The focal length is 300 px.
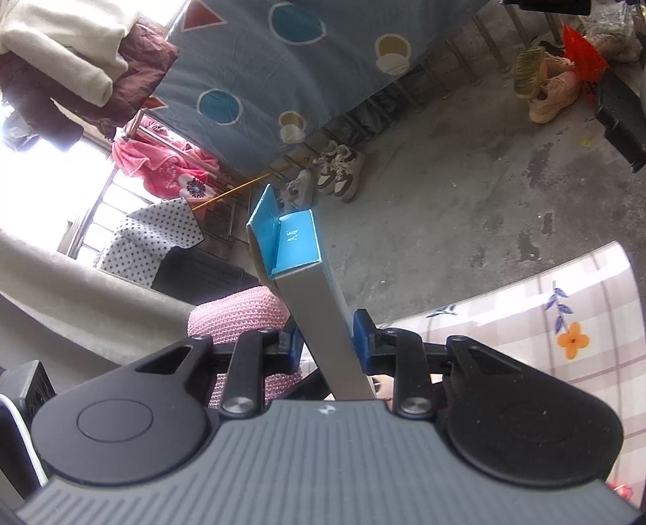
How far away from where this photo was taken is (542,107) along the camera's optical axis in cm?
70.3

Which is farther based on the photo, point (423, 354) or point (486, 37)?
point (486, 37)

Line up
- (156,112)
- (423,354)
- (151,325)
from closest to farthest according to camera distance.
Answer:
1. (423,354)
2. (151,325)
3. (156,112)

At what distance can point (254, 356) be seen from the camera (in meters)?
0.078

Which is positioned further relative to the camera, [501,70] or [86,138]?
[86,138]

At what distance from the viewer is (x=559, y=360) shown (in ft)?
0.736

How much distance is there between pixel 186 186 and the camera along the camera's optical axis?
6.153 ft

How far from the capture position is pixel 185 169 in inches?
72.62

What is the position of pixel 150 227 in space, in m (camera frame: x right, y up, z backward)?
(-0.859, 0.107, -1.286)

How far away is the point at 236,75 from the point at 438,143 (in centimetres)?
90.9

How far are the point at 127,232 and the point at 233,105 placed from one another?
0.788 metres

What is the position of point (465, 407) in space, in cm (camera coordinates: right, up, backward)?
(2.9, -3.4, -5.4)

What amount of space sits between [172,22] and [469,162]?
131.4 cm

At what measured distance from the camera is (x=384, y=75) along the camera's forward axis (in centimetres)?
103.8

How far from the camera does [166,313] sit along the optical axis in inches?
42.86

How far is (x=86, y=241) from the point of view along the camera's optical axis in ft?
5.032

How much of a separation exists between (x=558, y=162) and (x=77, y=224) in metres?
2.501
